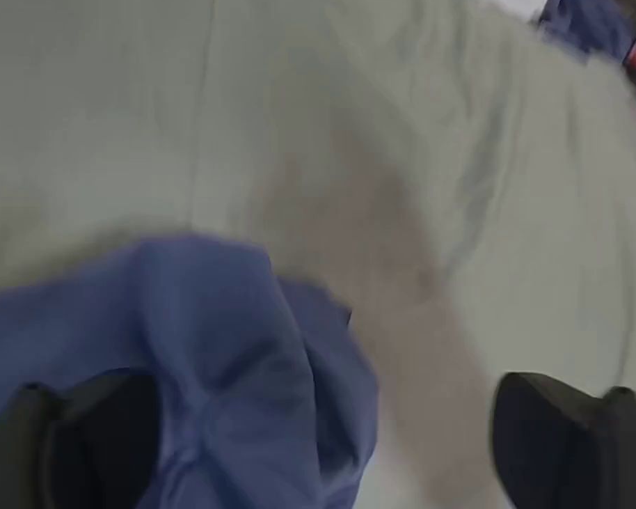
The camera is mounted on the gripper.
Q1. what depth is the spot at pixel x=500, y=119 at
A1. 31 centimeters

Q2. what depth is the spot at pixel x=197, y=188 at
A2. 21 centimeters

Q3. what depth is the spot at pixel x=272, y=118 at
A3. 24 centimeters

